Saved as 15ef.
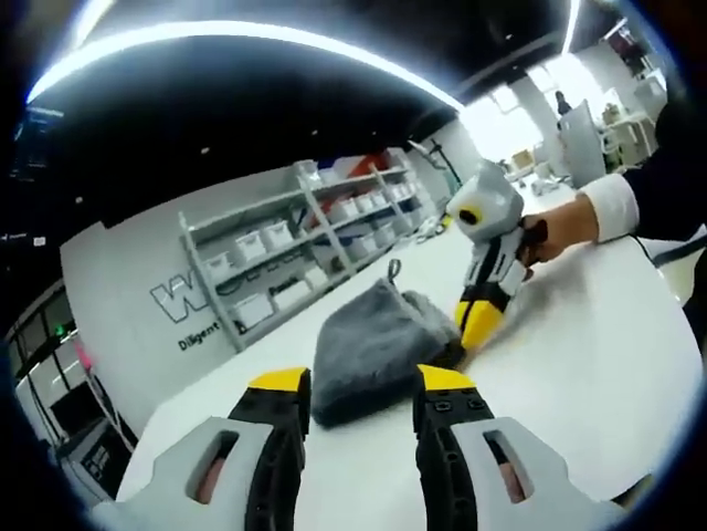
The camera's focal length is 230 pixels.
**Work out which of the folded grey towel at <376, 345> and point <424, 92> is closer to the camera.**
the folded grey towel at <376, 345>

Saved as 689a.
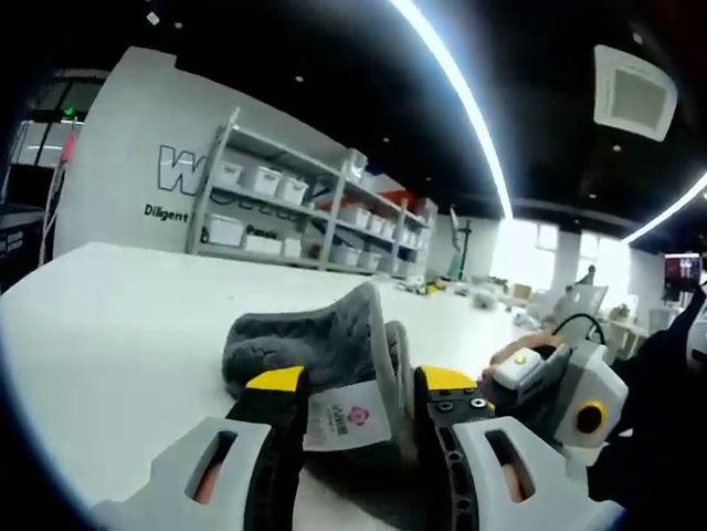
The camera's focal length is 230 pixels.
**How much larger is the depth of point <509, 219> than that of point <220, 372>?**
459.8 cm

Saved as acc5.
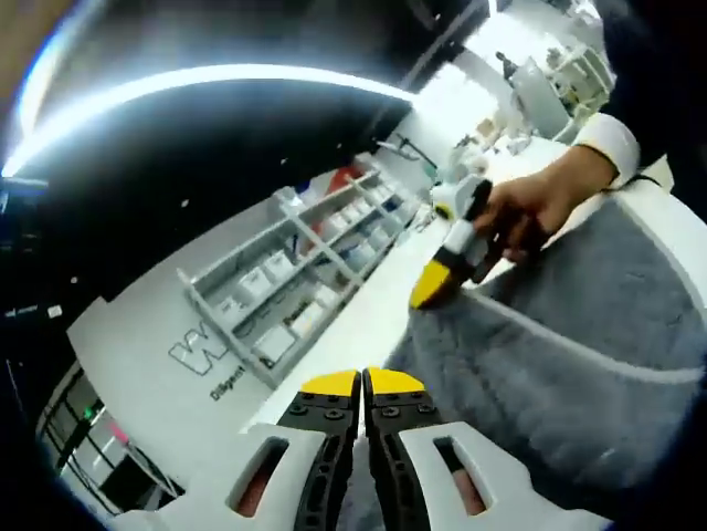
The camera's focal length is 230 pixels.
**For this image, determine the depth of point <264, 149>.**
262.3 cm

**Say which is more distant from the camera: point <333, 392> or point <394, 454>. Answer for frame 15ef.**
point <333, 392>

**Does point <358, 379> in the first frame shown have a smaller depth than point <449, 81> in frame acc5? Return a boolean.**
true

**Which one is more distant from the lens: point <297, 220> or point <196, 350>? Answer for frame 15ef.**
point <297, 220>

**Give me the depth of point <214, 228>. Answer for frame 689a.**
192.2 cm

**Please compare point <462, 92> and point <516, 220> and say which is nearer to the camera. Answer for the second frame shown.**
point <462, 92>

